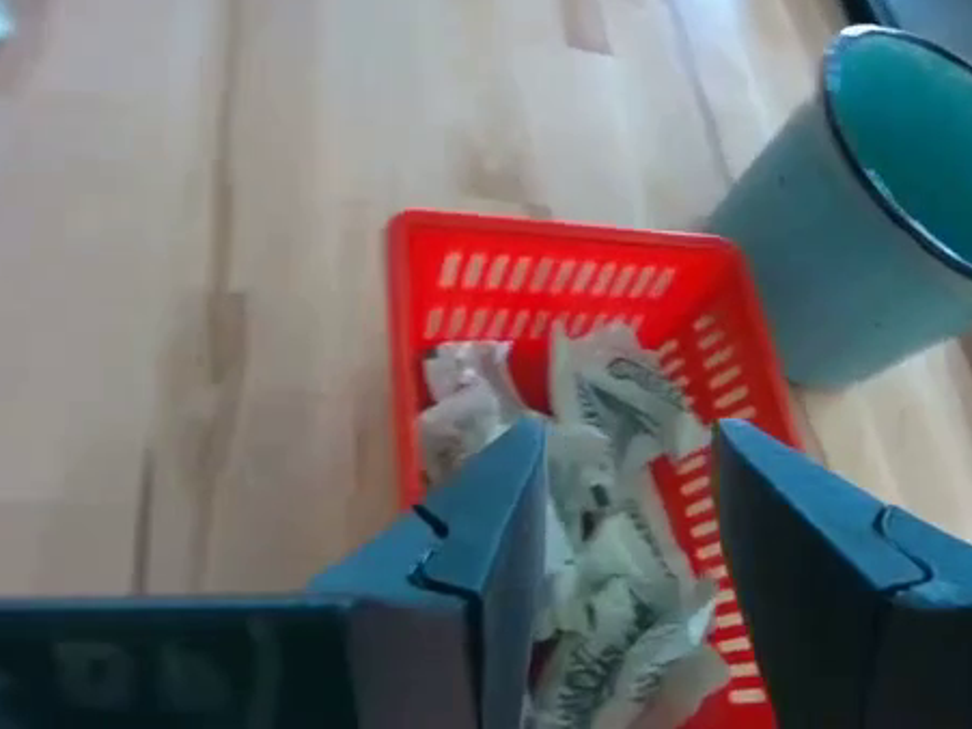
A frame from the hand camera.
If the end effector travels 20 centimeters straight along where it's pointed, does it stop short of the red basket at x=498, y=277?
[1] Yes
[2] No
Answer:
[2]
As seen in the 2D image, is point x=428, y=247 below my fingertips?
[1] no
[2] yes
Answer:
[1]
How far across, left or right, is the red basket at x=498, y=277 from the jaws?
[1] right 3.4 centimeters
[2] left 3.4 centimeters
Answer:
[2]
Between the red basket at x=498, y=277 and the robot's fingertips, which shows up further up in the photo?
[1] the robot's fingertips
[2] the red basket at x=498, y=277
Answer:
[2]
